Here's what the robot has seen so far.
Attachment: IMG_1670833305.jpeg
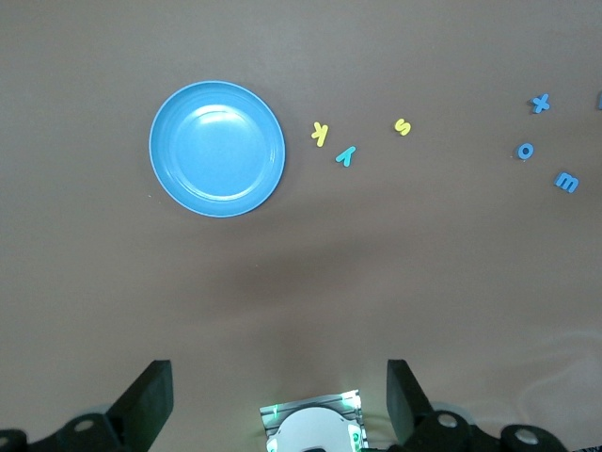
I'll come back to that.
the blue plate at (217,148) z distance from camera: 554mm
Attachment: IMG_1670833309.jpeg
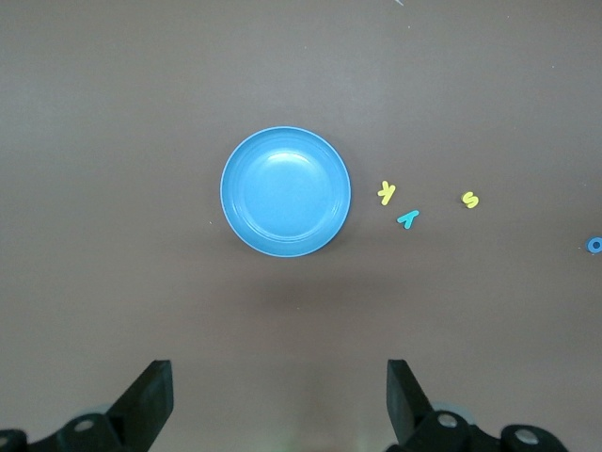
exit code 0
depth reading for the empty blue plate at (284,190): 569mm
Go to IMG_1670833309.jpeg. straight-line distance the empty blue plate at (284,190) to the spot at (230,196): 84mm
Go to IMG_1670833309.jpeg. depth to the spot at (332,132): 553mm
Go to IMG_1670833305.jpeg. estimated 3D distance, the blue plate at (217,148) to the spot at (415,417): 505mm
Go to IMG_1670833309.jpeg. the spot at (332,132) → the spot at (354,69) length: 95mm
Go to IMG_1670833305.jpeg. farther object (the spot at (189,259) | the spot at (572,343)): The spot at (572,343)
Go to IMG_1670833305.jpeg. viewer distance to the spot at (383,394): 709mm
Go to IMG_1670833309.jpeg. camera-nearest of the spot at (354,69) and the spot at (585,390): The spot at (354,69)
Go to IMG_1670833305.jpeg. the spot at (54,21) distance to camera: 498mm
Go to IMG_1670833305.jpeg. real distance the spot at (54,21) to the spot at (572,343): 1028mm
